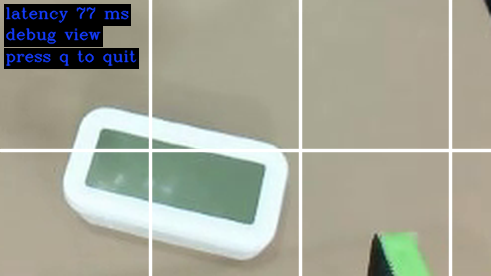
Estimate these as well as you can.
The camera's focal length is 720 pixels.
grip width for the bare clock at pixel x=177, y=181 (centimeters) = 7
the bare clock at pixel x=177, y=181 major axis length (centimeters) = 14
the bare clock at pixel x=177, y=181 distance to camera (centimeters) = 44
